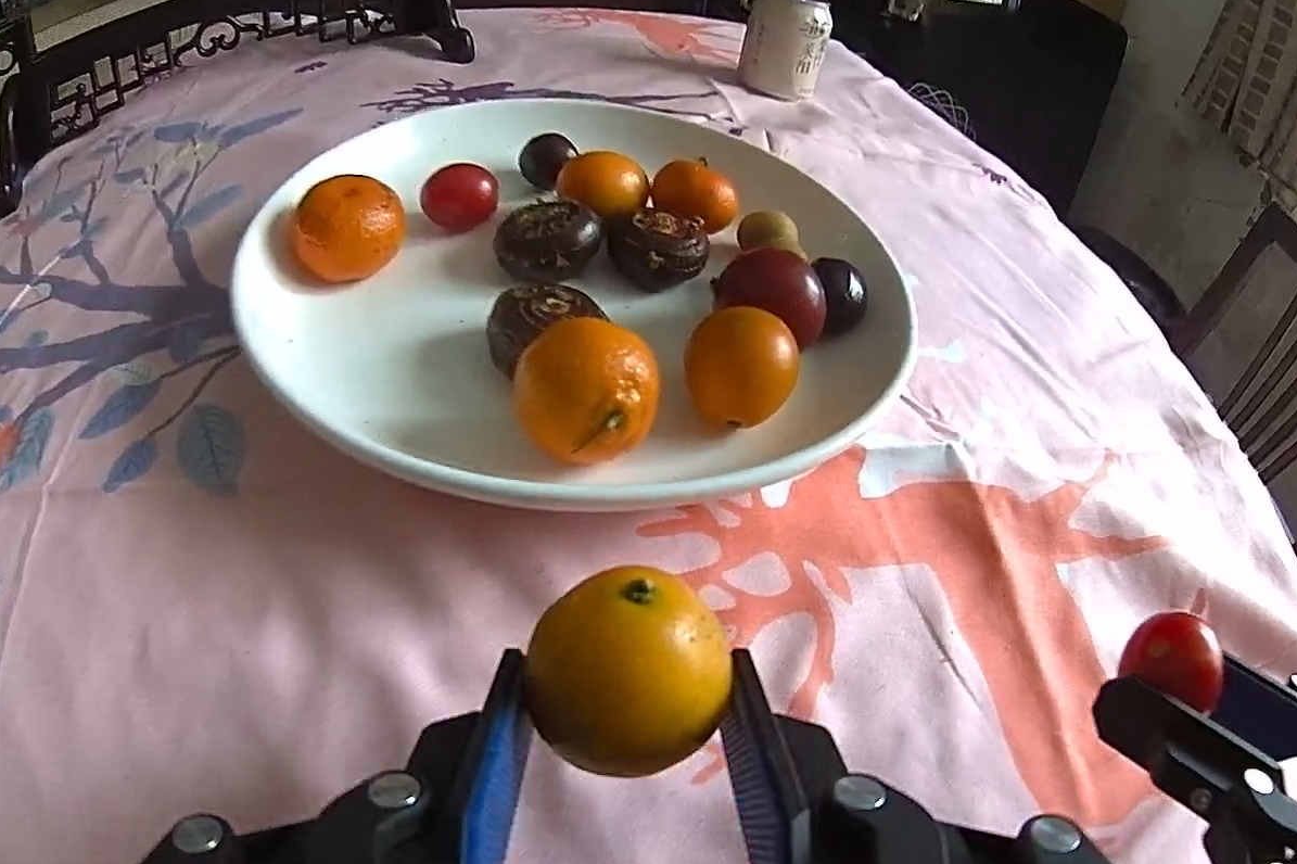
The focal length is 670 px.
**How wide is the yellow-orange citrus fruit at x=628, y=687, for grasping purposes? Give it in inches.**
roughly 1.4 in

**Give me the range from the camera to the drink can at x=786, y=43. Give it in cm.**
The drink can at x=786, y=43 sits about 41.4 cm away.

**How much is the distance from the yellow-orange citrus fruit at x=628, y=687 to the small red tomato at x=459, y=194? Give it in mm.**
Somewhere around 225 mm.

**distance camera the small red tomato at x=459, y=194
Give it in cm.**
Around 24.9 cm.

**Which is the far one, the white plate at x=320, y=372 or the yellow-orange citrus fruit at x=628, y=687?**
Farther: the white plate

